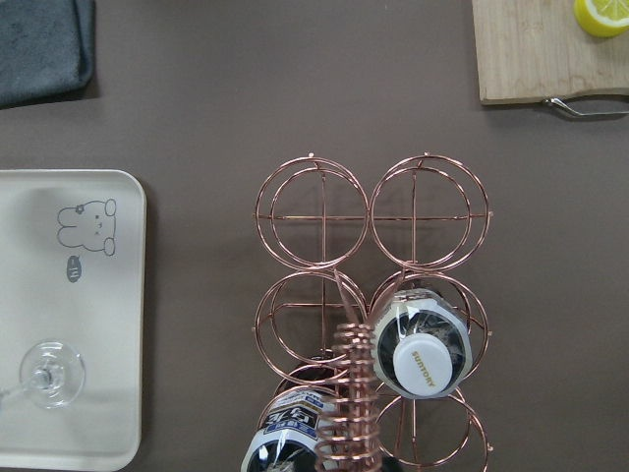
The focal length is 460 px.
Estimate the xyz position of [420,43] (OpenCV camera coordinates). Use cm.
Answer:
(10.9, -20.3, 47.6)

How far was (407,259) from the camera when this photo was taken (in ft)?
1.520

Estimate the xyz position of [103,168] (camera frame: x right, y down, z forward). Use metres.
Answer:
(-0.224, -0.074, 0.485)

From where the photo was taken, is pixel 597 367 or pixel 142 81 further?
pixel 142 81

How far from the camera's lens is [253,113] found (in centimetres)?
48.0

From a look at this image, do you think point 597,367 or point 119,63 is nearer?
point 597,367

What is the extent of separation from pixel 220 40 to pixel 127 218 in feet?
0.698

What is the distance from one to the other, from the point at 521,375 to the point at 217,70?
44.0 cm

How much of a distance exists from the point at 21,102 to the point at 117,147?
120 millimetres

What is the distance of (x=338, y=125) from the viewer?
47.5cm

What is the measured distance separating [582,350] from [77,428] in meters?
0.515

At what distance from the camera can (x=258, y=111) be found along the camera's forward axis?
48.0cm

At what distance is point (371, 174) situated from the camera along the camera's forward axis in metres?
0.470

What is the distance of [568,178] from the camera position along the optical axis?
1.510 ft

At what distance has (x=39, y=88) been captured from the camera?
1.565ft

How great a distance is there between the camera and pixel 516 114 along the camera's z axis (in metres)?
0.467

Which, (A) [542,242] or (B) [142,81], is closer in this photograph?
(A) [542,242]

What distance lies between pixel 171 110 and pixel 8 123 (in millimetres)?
180

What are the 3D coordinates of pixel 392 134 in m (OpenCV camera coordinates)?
(0.080, -0.108, 0.472)

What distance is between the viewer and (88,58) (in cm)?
48.6

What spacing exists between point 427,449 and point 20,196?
0.496m
